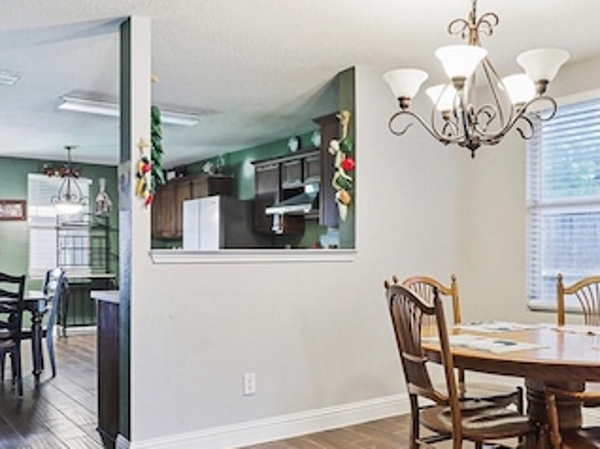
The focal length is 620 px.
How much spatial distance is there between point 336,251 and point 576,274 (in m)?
1.61

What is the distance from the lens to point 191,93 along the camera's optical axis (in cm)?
493

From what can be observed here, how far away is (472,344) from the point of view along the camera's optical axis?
2.58m

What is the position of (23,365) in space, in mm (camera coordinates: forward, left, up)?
(6118, 2814, -1434)

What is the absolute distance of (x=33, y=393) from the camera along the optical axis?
4.76m

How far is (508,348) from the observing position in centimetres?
247

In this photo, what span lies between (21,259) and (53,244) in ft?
1.50

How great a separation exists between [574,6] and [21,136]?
17.7 feet

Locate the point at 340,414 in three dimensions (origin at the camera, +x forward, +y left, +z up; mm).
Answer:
(3950, -259, -1233)

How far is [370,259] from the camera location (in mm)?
4194

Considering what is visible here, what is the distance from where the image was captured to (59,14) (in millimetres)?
3218

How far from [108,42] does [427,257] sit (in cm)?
258

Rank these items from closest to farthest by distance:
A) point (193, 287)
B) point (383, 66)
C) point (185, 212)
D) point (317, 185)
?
1. point (193, 287)
2. point (383, 66)
3. point (317, 185)
4. point (185, 212)

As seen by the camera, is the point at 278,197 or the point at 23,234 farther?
the point at 23,234

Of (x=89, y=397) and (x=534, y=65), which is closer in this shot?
(x=534, y=65)

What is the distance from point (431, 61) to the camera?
4.17 m

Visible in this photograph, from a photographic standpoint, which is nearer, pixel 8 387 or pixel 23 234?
pixel 8 387

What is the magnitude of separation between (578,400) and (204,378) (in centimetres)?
191

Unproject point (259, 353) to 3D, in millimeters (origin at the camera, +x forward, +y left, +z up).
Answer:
(3641, 246, -776)

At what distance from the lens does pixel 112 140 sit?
22.2ft

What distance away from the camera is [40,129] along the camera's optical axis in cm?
605

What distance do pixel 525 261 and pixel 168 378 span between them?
8.50 ft

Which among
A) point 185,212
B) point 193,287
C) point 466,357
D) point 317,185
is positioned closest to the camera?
point 466,357
